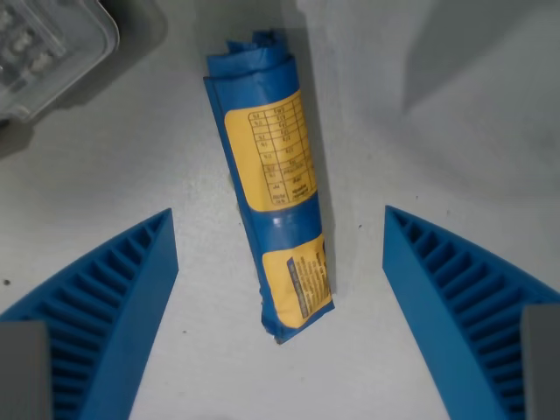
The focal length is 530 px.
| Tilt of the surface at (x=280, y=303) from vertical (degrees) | 74 deg |
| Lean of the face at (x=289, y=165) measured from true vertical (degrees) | 73 deg |
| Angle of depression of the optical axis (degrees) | 64 deg |
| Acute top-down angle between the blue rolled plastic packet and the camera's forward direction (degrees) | 8 deg |
